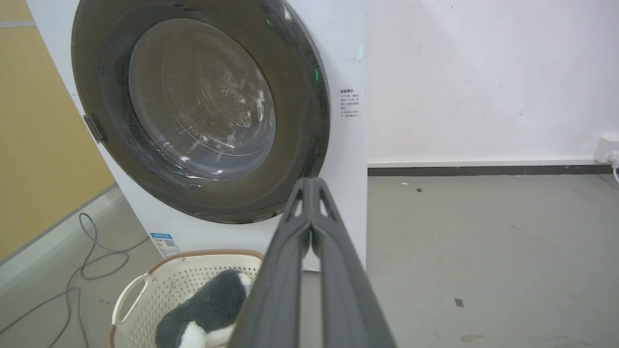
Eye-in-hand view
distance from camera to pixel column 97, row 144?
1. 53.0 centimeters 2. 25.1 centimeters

1. 53.0 centimeters

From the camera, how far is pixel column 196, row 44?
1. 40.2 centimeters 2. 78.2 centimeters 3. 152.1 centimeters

1. 40.2 centimeters

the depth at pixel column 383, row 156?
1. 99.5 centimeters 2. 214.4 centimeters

1. 99.5 centimeters

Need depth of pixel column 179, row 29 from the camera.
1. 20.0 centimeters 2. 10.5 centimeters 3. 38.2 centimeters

3. 38.2 centimeters

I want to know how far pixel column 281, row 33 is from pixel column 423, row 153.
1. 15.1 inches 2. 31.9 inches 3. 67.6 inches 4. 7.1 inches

2. 31.9 inches

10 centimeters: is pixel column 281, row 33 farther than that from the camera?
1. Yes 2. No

1. Yes

